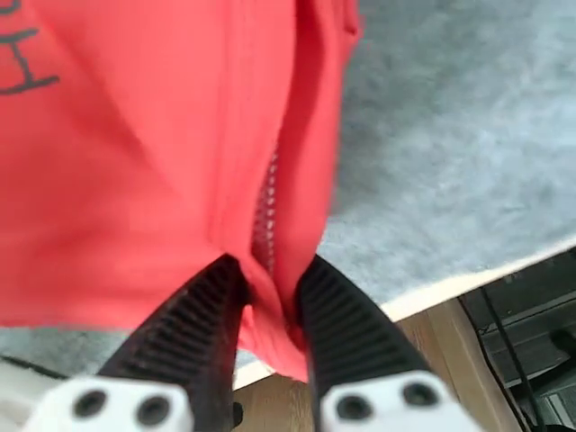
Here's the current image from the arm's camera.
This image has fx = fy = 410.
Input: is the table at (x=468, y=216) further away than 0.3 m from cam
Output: No
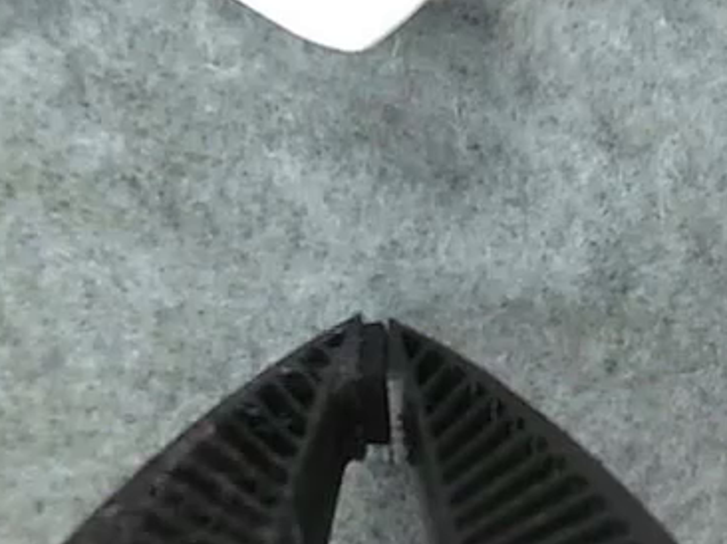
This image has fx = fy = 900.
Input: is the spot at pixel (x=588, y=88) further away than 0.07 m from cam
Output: Yes
